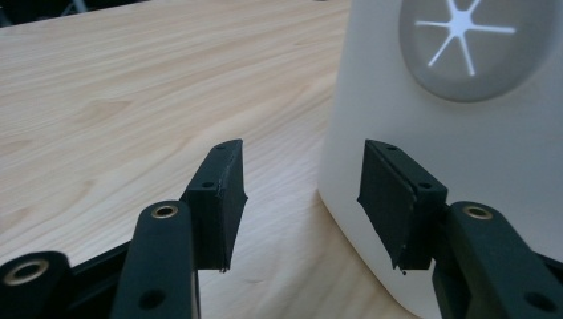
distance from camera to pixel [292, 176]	7.3 inches.
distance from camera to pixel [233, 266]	5.7 inches.
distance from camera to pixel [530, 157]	3.0 inches.
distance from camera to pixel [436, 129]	3.6 inches.
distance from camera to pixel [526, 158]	3.2 inches.
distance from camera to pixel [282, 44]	11.8 inches.
